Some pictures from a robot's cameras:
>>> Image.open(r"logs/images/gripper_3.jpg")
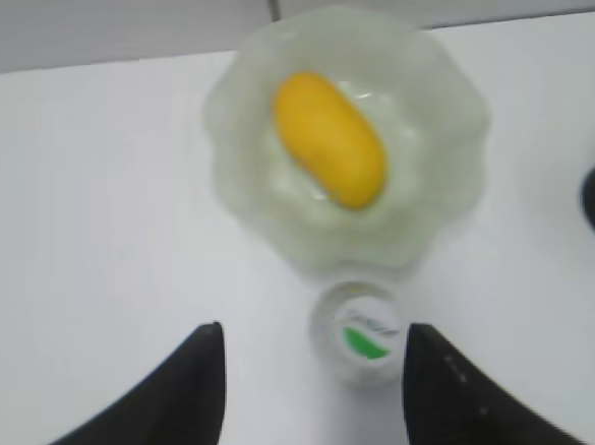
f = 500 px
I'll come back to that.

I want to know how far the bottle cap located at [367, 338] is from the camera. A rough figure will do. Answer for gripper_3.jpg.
39cm
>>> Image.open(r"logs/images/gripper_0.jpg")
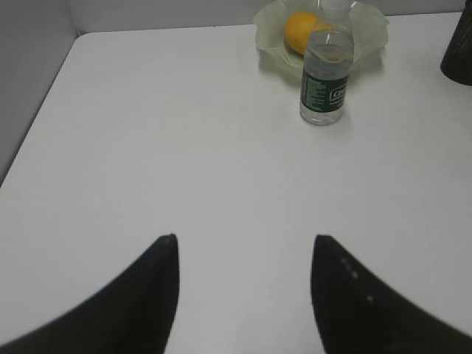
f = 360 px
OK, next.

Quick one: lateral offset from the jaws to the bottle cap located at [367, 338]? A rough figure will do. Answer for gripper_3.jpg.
Right 5cm
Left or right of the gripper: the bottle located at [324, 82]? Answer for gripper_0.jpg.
Right
